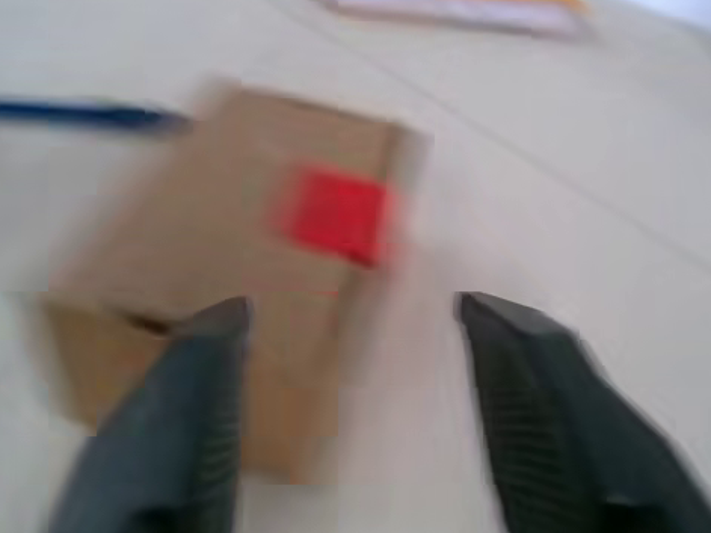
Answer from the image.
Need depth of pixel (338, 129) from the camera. 23.4 centimetres
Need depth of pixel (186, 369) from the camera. 6.9 centimetres
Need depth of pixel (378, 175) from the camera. 21.1 centimetres
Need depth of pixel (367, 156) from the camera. 22.1 centimetres
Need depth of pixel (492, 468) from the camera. 8.4 centimetres
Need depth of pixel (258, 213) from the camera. 18.5 centimetres
